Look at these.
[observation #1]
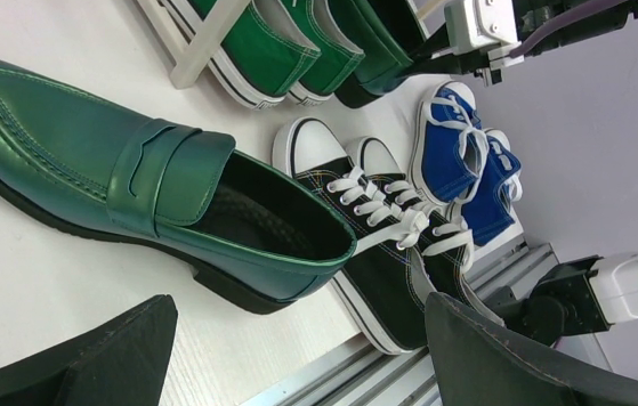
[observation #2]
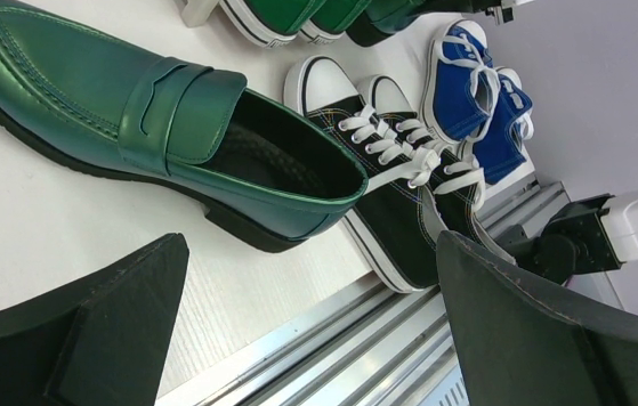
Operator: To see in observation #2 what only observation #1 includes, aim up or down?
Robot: up
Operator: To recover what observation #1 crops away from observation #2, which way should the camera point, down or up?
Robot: down
